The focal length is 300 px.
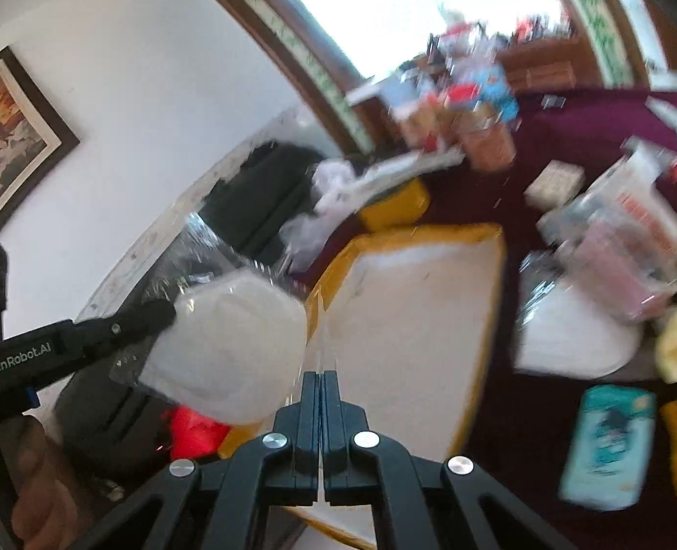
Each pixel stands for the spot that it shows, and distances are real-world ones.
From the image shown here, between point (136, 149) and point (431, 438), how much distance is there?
1521 mm

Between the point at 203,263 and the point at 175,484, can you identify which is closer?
the point at 175,484

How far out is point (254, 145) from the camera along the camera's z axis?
151.3 cm

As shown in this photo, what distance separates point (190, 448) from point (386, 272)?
0.672 metres

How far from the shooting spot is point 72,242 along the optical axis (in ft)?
2.966

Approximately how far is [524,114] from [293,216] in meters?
1.066

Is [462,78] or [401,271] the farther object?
[462,78]

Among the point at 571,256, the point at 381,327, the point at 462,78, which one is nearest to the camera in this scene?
the point at 571,256

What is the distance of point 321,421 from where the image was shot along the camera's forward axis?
8.8 centimetres

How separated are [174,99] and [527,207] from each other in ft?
5.150

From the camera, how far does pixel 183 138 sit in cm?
123.1

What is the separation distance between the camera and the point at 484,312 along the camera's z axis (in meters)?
0.246

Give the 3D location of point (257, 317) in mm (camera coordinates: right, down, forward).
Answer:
(-51, 26, 181)

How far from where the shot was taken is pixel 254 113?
4.789 ft

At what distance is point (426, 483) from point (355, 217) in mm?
486

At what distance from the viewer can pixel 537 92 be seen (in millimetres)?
506

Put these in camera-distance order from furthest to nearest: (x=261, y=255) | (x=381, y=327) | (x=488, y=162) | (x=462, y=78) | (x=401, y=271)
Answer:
(x=261, y=255) → (x=462, y=78) → (x=488, y=162) → (x=401, y=271) → (x=381, y=327)

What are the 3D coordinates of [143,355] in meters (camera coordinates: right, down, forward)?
(-0.112, 0.044, 0.141)

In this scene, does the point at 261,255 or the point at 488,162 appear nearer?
the point at 488,162

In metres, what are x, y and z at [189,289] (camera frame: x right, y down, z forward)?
(-0.090, 0.008, 0.165)

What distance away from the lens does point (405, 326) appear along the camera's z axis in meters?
0.287

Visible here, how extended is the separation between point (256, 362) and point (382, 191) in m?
0.320

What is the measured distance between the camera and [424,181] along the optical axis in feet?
1.628
